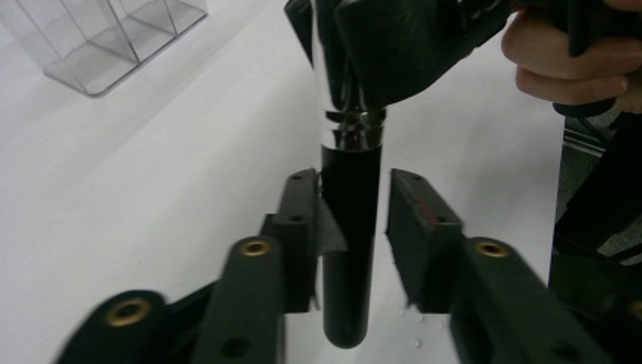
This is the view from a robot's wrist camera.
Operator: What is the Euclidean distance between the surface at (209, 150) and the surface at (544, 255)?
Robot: about 20.7 centimetres
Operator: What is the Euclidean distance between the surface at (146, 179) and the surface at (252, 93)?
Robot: about 9.5 centimetres
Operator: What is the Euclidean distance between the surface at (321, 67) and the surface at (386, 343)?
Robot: about 13.5 centimetres
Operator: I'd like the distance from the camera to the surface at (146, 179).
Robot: about 19.8 centimetres
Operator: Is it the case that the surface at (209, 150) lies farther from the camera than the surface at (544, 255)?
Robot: yes
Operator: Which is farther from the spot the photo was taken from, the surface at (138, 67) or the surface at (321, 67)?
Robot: the surface at (138, 67)
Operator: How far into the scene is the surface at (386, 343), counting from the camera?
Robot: about 15.5 centimetres
